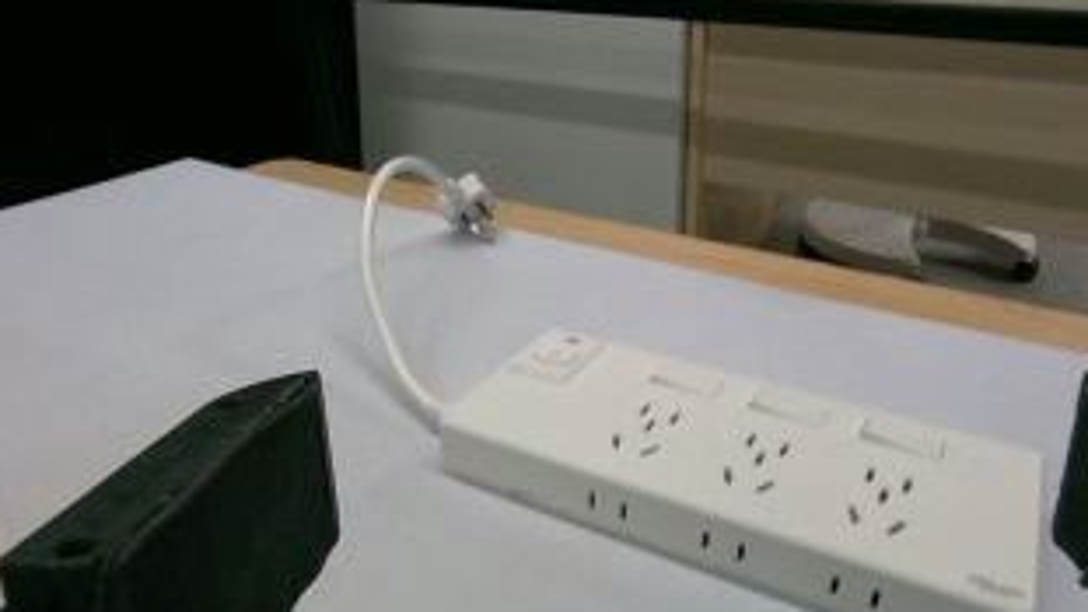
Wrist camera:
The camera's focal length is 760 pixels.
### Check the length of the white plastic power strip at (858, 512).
It comes to about 21 centimetres.

